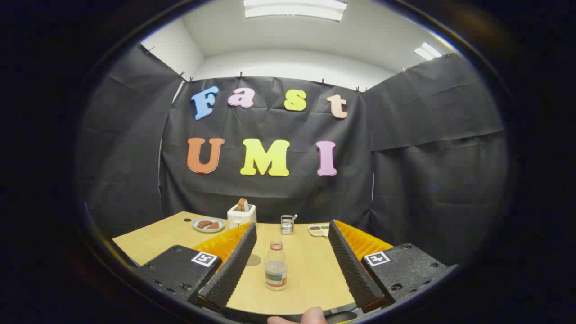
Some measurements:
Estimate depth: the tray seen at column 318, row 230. approximately 75.8cm
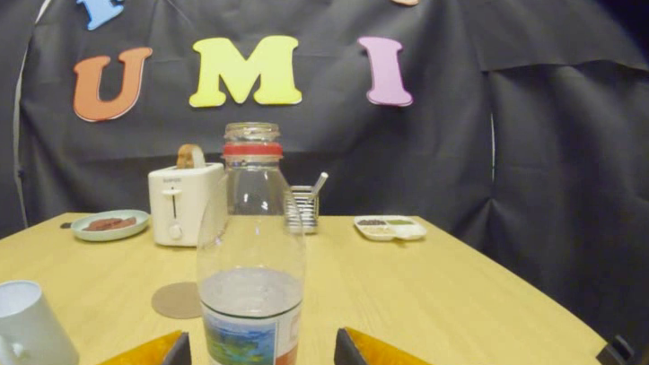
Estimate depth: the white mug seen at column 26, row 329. approximately 10.6cm
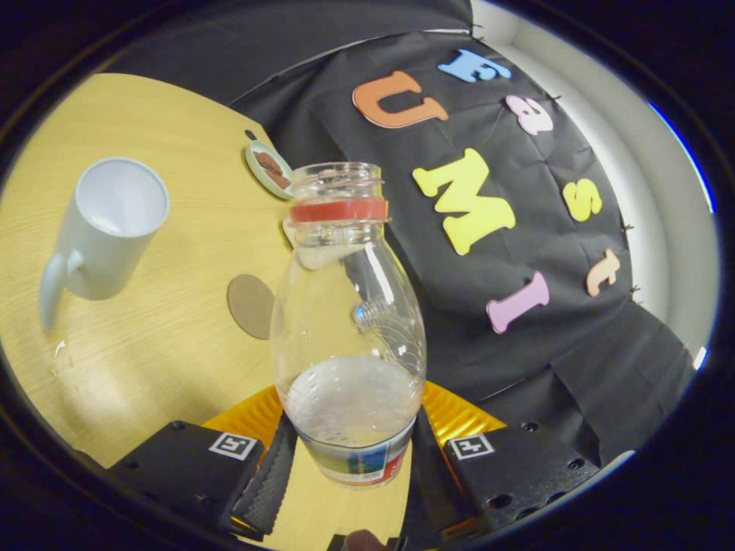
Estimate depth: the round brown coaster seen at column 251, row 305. approximately 31.5cm
